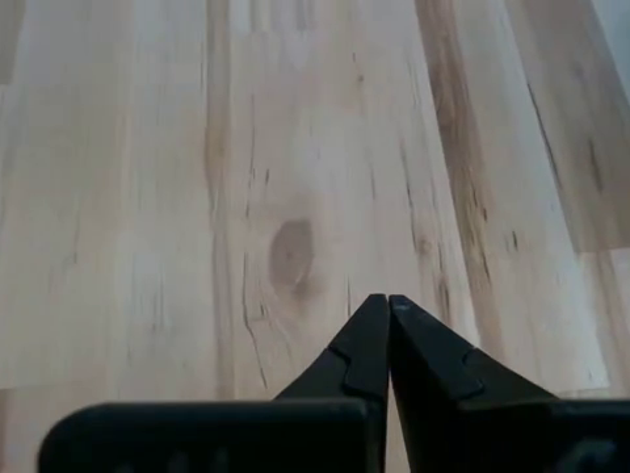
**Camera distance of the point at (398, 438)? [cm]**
Its depth is about 14.1 cm.

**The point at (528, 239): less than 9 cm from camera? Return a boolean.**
false

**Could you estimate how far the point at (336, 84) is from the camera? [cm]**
Approximately 18.7 cm.

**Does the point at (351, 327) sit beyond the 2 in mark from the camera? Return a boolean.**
true

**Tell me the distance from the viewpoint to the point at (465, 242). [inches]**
That's 6.4 in.

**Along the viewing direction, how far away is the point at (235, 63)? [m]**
0.193 m, roughly.

